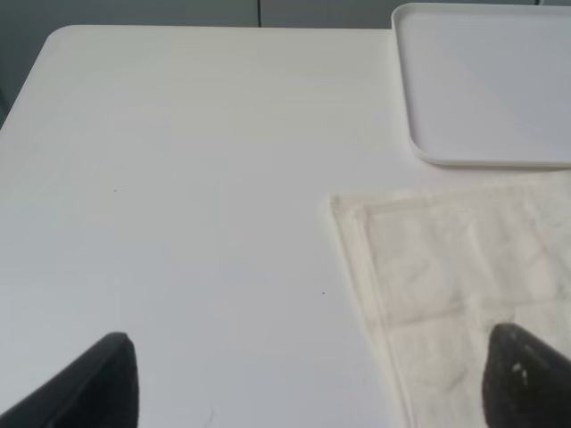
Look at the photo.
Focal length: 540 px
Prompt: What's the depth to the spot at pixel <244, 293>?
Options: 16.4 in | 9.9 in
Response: 16.4 in

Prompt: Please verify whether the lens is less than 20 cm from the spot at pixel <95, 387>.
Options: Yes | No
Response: Yes

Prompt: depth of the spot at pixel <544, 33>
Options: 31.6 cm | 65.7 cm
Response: 65.7 cm

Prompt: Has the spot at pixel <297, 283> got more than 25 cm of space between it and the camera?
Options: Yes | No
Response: Yes

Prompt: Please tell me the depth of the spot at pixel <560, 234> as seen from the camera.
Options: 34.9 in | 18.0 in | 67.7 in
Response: 18.0 in

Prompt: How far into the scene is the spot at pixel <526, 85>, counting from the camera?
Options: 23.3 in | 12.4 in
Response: 23.3 in

